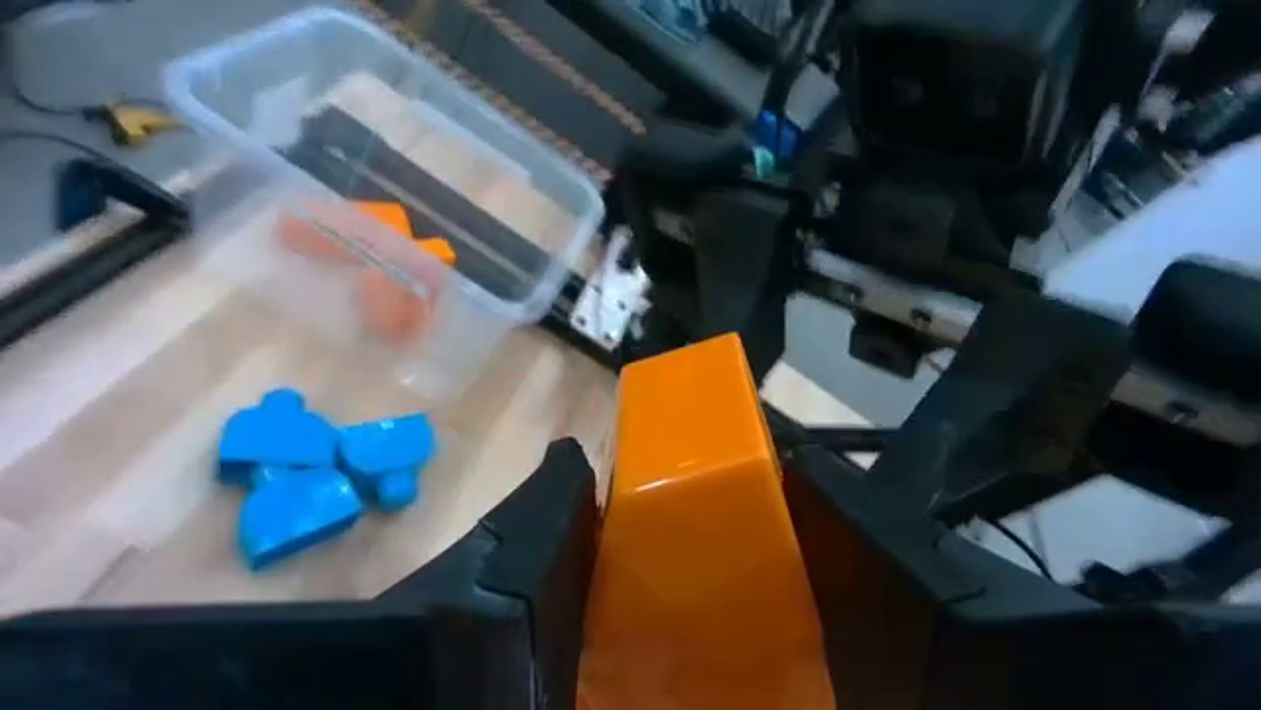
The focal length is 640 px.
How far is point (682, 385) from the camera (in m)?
0.102
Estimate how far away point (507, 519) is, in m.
0.076
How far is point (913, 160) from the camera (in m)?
0.170
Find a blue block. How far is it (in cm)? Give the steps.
Location: (304, 505)
Opposite edges: (276, 468), (310, 546)
Apparent size = √((310 - 276)² + (546 - 468)²) = 85 px
Physical size ≈ 5.1 cm
Depth = focal length · physical size / apparent size = 640 · 5.1 / 85 = 38.4 cm
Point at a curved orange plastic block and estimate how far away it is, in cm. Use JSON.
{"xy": [702, 639], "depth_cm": 8.3}
